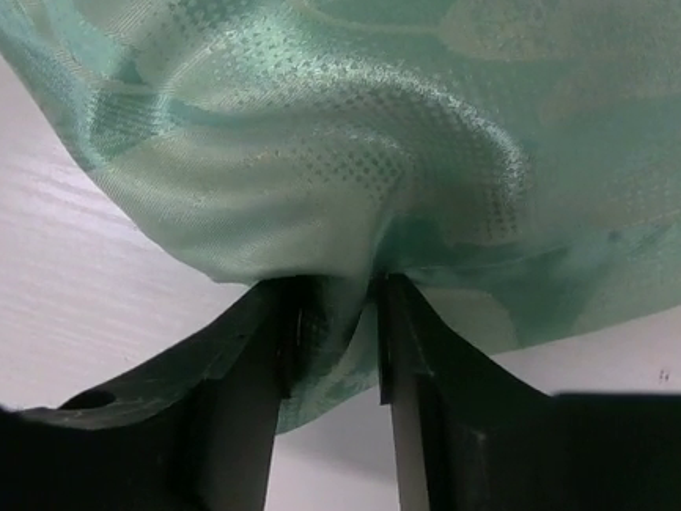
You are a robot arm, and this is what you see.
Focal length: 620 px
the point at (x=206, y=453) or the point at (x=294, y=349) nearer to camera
The point at (x=206, y=453).

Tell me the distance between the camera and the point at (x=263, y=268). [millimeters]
136 millimeters.

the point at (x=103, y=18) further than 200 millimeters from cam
No.

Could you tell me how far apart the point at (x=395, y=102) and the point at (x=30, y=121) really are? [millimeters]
79 millimeters.

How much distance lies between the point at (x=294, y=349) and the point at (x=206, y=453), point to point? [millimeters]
73 millimeters.

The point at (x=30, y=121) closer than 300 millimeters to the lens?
Yes.

